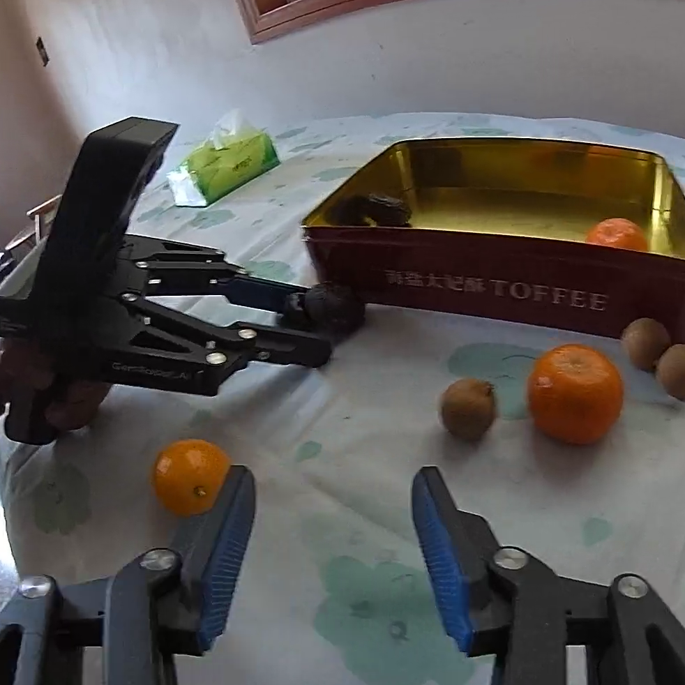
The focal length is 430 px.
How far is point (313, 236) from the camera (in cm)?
24.8
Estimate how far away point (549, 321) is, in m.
0.203
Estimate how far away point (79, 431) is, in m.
0.248
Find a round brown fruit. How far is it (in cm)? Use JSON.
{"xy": [468, 408], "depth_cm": 16.4}
